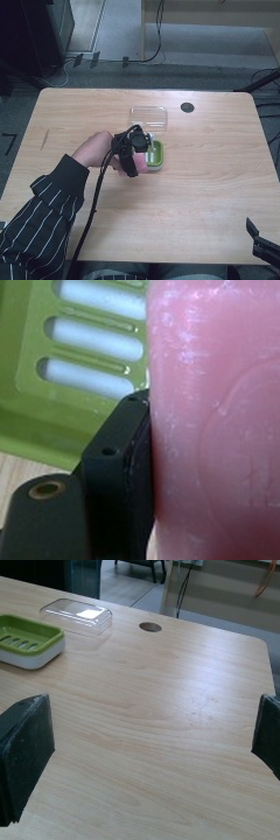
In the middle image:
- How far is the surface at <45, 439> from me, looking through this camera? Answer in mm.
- About 153 mm from the camera.
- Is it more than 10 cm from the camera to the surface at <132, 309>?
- yes
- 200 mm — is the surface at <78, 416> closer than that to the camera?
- yes
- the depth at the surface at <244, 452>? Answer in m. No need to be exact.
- Estimated at 0.06 m.
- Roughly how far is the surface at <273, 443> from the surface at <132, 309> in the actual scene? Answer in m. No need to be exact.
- Around 0.11 m, point to point.
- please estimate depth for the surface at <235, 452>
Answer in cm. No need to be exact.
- Maybe 6 cm.
